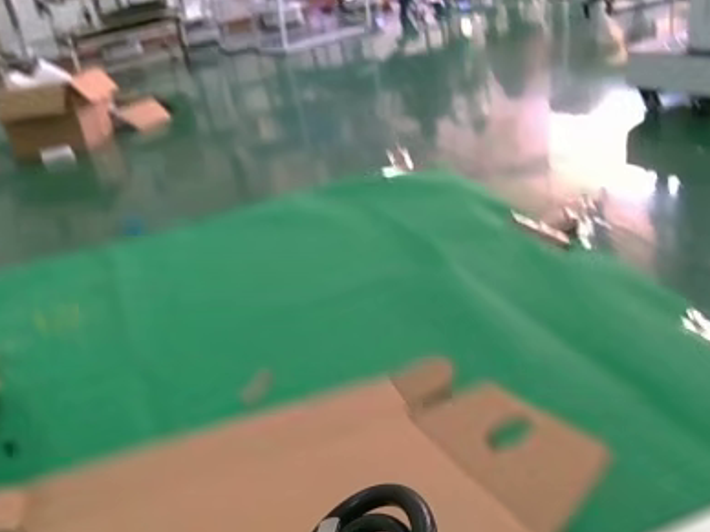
Input: If I'm looking through this camera, how far away is the spot at (99,143)? In inches, please.
Output: Maybe 164.1 in.
Input: If I'm looking through this camera, how far away is the spot at (707,388)? In inches, please.
Output: Maybe 16.8 in.
Input: If I'm looking through this camera, how far away is the spot at (138,145)? In inches, please.
Output: Maybe 163.1 in.
Input: If I'm looking through this camera, how far away is the spot at (310,481)? In inches, please.
Output: Maybe 14.4 in.
Input: If I'm looking through this camera, how far away is the spot at (602,383)? In inches, please.
Output: Maybe 17.5 in.
Input: If I'm looking through this camera, how far away is the spot at (46,297)? In inches, please.
Output: Maybe 26.5 in.
Input: How far back from the lens is the spot at (354,459)? In inches, please.
Output: It's about 14.9 in away.
Input: Measure the spot at (310,481) to the spot at (138,145), straight line. In inches, please.
Output: That's roughly 159.7 in.
